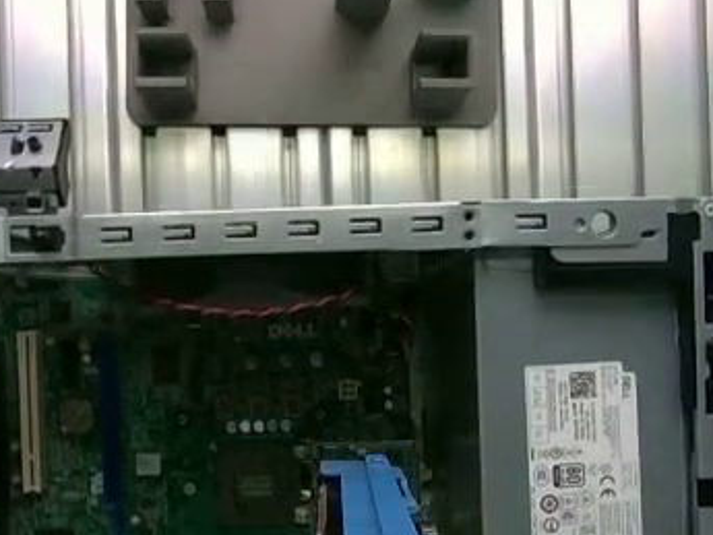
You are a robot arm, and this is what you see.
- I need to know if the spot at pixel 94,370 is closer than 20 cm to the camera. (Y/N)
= N
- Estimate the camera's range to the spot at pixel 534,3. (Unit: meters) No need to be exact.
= 0.49
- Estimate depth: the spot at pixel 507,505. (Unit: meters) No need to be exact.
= 0.30
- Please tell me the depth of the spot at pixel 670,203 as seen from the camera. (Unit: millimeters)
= 302
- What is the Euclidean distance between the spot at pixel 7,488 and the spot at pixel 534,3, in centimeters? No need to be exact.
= 40
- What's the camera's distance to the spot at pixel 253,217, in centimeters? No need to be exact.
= 29
